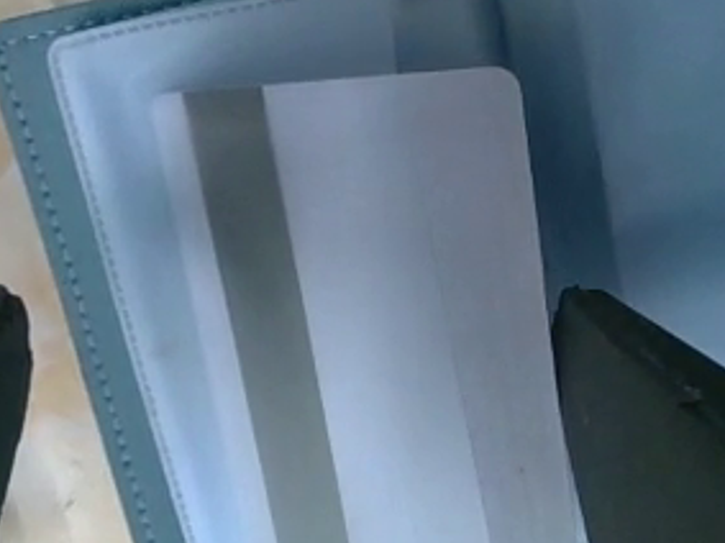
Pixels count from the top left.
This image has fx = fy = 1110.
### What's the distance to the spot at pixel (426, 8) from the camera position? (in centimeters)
13.7 cm

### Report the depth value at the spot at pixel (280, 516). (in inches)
6.8 in

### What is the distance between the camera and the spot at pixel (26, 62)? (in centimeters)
16.1 cm

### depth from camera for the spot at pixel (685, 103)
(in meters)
0.137 m

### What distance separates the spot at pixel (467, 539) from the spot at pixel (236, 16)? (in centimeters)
8.0 cm

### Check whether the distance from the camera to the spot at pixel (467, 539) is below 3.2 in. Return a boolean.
false

